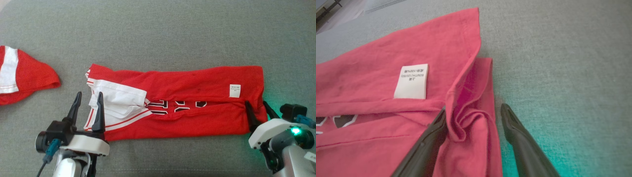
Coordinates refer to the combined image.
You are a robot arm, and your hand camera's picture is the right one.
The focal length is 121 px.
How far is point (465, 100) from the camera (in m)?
0.10
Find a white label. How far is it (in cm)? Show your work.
Location: (411, 82)
Opposite edges: (410, 98), (411, 65)
Apparent size = √((411 - 410)² + (98 - 65)²) = 33 px
Actual size ≈ 3.2 cm
Distance = focal length × actual size / apparent size = 121 × 3.2 / 33 = 11.7 cm
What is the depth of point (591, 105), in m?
0.09
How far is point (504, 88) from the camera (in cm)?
10.7
